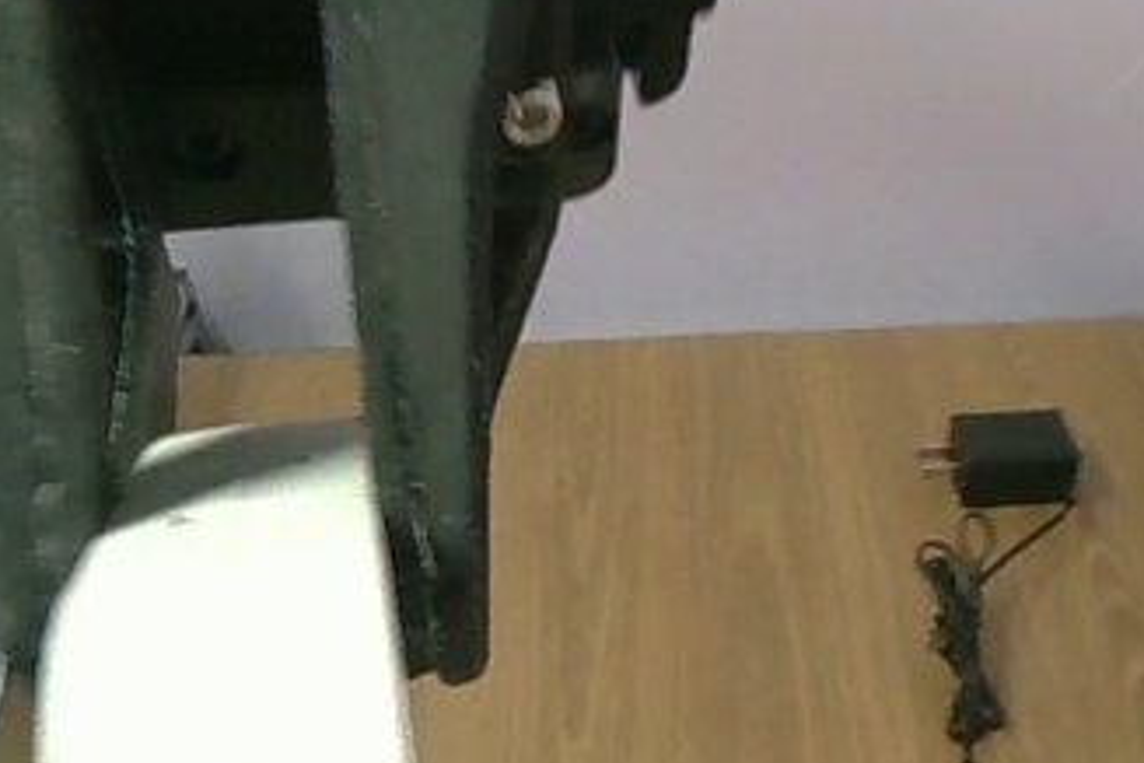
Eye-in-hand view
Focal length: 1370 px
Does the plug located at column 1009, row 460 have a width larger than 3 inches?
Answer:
Nope.
